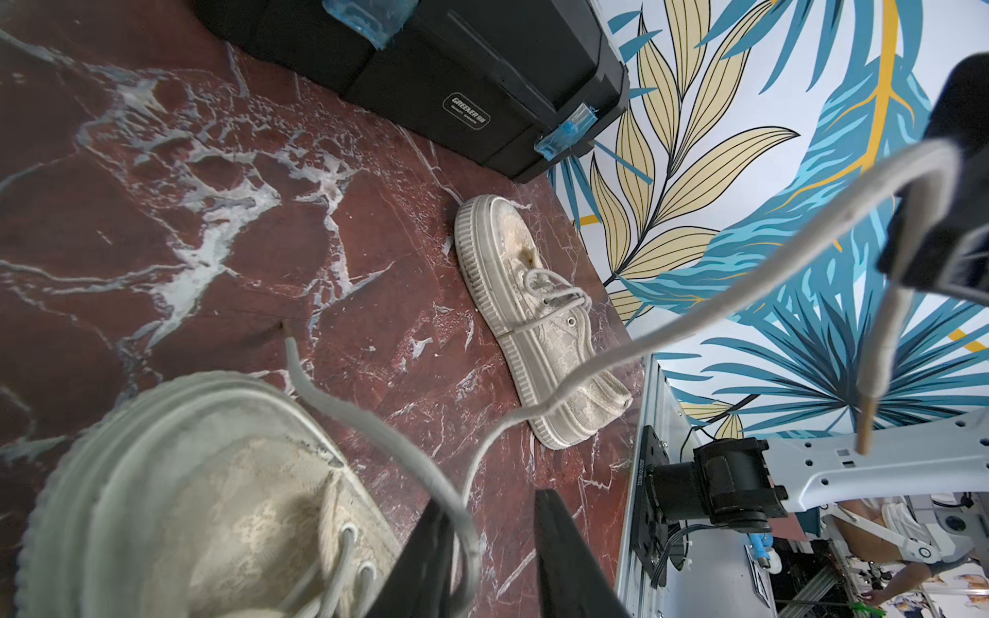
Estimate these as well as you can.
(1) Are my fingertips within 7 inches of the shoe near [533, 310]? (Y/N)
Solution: N
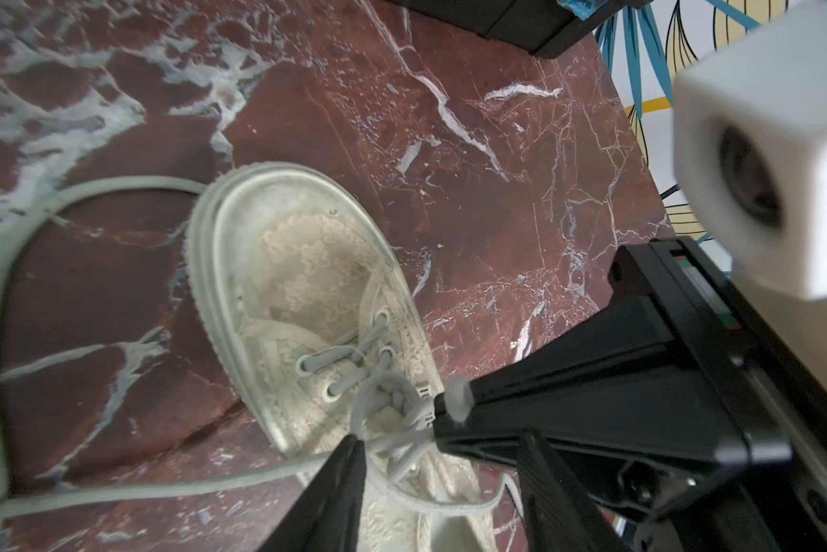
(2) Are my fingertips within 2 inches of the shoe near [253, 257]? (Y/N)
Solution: N
